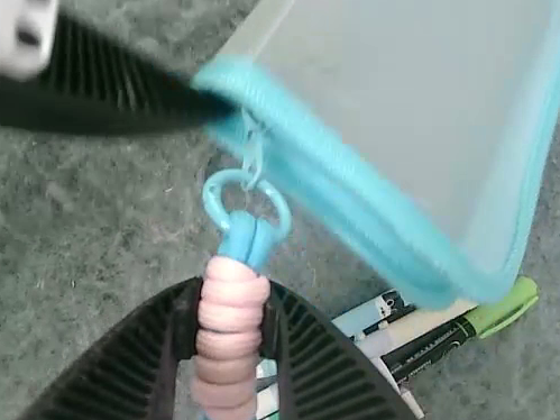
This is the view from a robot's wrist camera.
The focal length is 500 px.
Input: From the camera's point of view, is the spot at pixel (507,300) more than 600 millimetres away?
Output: No.
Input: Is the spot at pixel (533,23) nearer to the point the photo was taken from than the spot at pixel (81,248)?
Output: No.
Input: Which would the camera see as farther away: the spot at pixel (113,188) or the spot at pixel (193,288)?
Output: The spot at pixel (113,188).
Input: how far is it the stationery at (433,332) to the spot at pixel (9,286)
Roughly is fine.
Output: 202 millimetres.
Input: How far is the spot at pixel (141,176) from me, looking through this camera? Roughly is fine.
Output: 232 millimetres.
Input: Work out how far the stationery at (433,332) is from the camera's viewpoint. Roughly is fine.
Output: 255 millimetres.
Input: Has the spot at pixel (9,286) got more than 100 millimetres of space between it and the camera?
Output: Yes.
